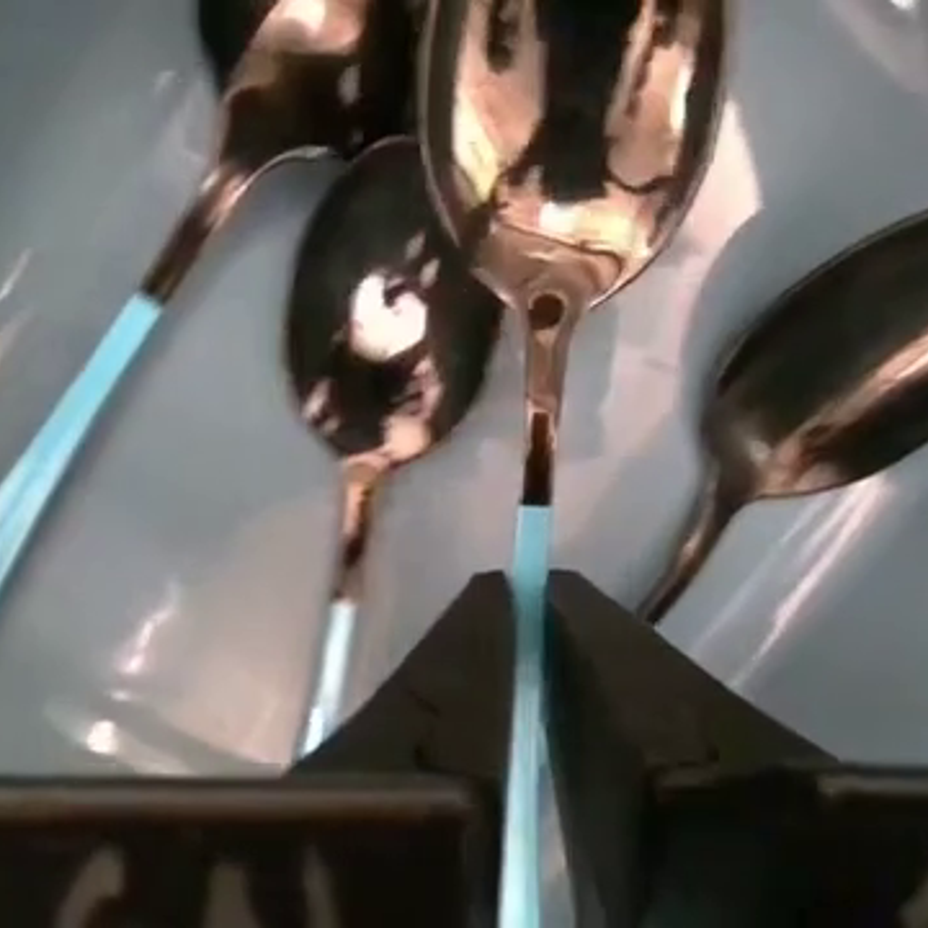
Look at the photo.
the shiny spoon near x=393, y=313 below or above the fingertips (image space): above
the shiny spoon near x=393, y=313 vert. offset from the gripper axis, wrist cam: 0.032m up
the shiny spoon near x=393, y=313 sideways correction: 0.017m to the left
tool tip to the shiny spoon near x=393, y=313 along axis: 0.033m
